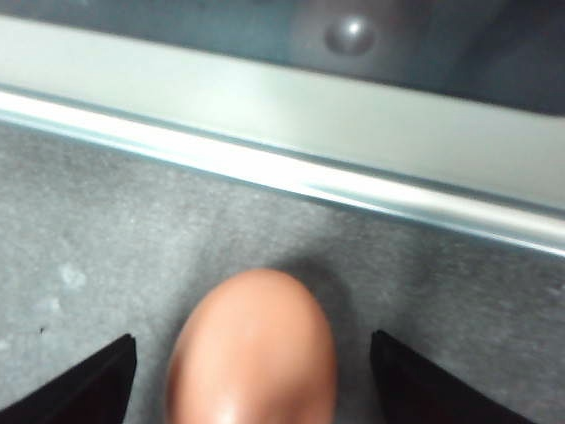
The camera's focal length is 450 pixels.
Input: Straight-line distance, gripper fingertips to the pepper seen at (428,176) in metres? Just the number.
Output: Not in view.
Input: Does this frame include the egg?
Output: Yes.
